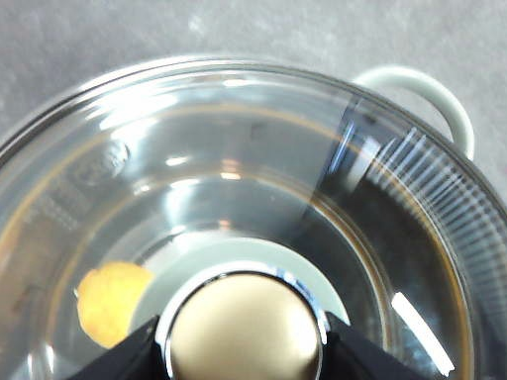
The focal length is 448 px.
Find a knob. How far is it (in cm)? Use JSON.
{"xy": [241, 351], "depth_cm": 10.5}
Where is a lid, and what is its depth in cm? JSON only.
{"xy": [246, 129], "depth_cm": 19.4}
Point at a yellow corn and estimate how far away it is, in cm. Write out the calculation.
Pixel: (112, 302)
Edges: (90, 337), (124, 261)
Apparent span = sqrt((124 - 90)^2 + (337 - 261)^2) = 83 px
Physical span: about 4.3 cm
Distance from the camera = focal length * physical span / apparent span = 448 * 4.3 / 83 = 23.2 cm
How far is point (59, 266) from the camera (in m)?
0.210
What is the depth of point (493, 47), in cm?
36.7
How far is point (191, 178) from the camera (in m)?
0.217
